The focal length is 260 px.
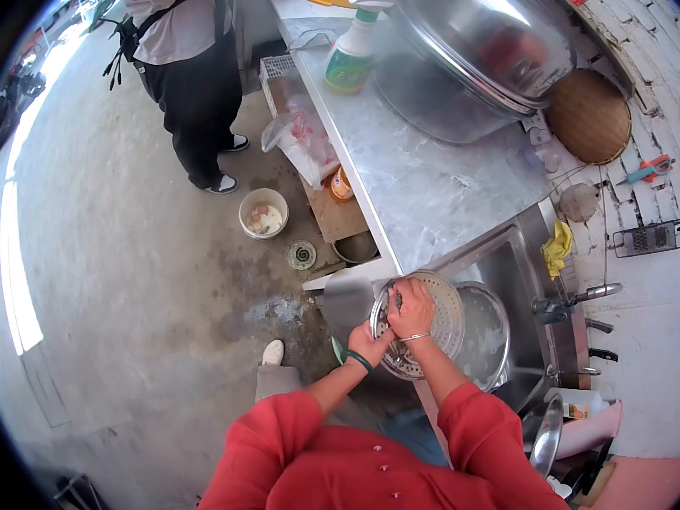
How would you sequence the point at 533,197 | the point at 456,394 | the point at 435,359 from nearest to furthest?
1. the point at 456,394
2. the point at 435,359
3. the point at 533,197

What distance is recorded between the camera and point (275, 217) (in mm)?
1268

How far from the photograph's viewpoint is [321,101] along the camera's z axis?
0.39 metres

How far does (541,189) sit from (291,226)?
1.09 metres

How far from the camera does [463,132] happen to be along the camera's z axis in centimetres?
45.2

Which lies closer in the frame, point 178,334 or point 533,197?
point 533,197

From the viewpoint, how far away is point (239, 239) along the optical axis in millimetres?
1228

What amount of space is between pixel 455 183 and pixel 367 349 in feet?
1.12

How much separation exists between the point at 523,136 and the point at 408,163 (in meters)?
0.47

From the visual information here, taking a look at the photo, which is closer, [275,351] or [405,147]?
[405,147]

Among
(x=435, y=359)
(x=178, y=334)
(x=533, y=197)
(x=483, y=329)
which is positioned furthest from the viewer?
(x=178, y=334)

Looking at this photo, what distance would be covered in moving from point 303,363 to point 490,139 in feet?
3.95

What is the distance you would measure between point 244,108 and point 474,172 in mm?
1320

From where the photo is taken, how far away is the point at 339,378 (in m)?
0.39

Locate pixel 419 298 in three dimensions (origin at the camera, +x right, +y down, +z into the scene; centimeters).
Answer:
(14.2, 7.8, 45.2)

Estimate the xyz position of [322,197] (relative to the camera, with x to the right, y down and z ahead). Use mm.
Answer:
(-63, -205, 910)

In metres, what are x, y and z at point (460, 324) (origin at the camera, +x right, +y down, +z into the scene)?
(0.275, 0.163, 0.541)

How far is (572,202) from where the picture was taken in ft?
1.51

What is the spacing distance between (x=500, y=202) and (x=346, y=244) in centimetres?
79.6

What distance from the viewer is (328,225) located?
0.91 m

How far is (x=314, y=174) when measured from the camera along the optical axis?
2.420ft

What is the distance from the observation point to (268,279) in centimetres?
121.5

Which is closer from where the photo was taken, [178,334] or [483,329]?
[483,329]
